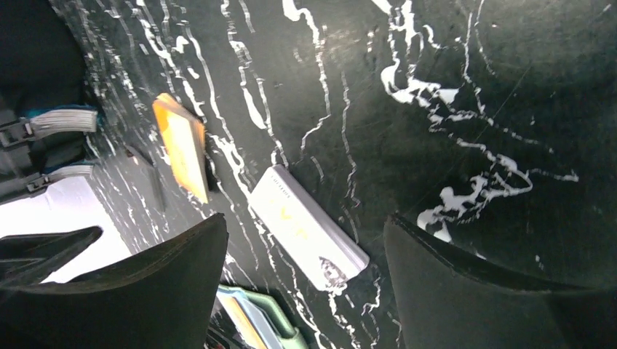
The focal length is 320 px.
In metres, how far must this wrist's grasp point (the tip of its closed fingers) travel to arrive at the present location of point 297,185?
0.055

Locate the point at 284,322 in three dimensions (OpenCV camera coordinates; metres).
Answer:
(-0.025, 0.145, 0.315)

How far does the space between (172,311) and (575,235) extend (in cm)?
13.6

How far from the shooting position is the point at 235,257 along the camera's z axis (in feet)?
1.111

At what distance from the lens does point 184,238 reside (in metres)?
0.106

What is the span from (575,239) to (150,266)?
0.140 metres

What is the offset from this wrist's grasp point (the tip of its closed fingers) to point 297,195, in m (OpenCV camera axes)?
(-0.005, -0.008, 0.050)

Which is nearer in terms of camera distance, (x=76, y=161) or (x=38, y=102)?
(x=38, y=102)

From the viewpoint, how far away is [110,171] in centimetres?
54.2

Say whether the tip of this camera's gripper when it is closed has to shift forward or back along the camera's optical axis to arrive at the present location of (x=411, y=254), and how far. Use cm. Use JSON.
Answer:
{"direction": "back", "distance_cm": 4.2}

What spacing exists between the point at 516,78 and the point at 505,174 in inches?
1.39

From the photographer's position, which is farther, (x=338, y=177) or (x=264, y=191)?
(x=264, y=191)

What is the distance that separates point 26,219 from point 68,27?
21.65 inches

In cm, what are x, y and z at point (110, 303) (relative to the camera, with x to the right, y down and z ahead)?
(-3.8, 2.4, 6.0)

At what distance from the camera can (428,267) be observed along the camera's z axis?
0.305 feet

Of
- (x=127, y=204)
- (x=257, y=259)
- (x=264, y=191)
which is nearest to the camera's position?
(x=264, y=191)

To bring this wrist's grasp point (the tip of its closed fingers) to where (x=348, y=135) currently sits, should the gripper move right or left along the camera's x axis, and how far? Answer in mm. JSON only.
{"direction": "right", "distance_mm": 22}

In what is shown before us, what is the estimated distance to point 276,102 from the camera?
0.182m

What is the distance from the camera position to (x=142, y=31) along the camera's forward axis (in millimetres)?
246

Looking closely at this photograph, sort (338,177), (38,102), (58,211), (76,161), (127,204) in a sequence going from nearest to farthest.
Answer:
(338,177), (38,102), (127,204), (76,161), (58,211)

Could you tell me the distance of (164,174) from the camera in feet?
1.190

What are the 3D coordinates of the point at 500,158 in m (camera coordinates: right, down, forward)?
(0.071, -0.007, 0.115)

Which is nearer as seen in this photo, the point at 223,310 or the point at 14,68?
the point at 14,68

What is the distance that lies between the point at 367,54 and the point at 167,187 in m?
0.324

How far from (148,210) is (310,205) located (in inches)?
15.21

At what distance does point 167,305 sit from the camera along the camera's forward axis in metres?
0.085

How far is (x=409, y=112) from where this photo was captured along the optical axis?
131mm
